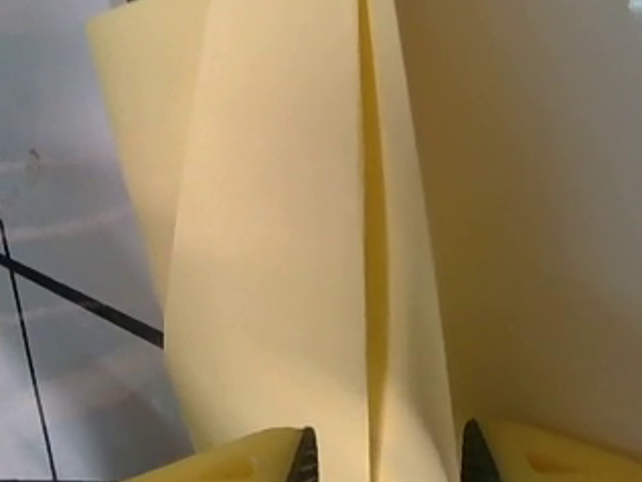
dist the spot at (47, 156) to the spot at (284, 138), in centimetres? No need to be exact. 10 centimeters
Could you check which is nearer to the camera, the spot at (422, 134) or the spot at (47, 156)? The spot at (422, 134)
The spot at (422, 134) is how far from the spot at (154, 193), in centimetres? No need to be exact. 6 centimeters
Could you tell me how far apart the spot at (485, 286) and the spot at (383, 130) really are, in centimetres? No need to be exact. 2 centimeters
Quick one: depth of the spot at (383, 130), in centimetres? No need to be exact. 9 centimeters
